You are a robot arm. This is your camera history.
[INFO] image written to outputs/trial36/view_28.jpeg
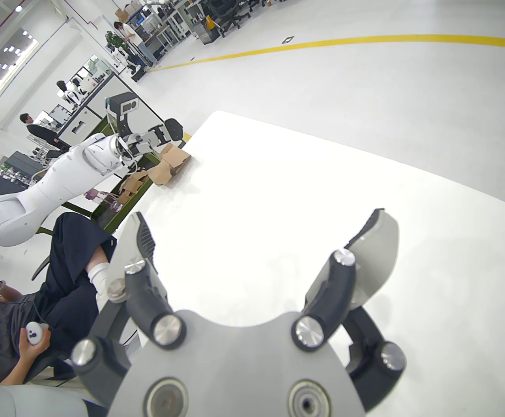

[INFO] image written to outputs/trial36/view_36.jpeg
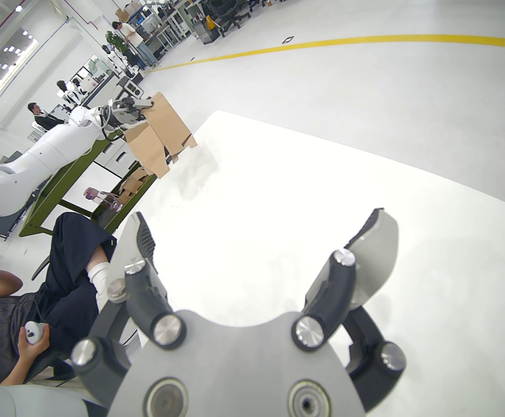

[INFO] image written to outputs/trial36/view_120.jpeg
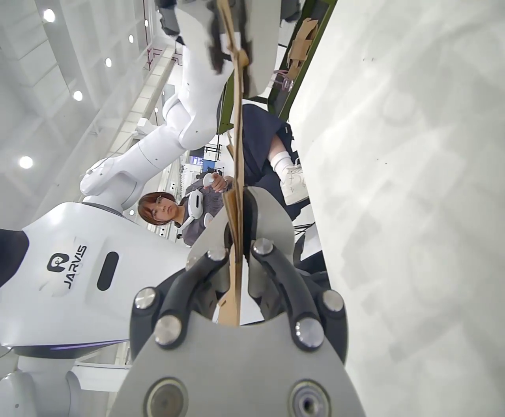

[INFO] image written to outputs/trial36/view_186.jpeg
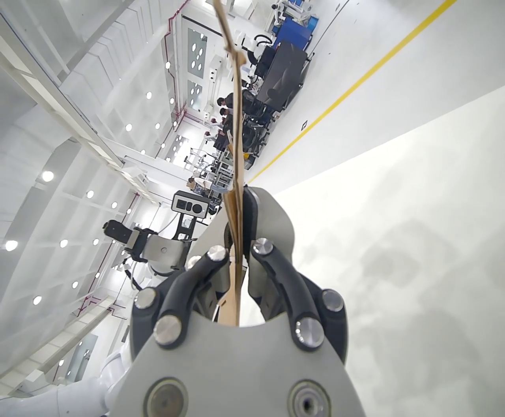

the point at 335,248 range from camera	33.3 centimetres.
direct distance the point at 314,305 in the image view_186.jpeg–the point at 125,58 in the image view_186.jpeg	646.2 centimetres.
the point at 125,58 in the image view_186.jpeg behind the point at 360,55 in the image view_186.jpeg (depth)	262.6 centimetres.
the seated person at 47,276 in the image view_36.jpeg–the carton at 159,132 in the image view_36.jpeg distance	79.9 centimetres.
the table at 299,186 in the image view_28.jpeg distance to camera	37.7 centimetres.
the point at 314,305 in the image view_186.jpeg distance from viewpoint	6.3 centimetres.
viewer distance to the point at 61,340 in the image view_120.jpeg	27.4 centimetres.
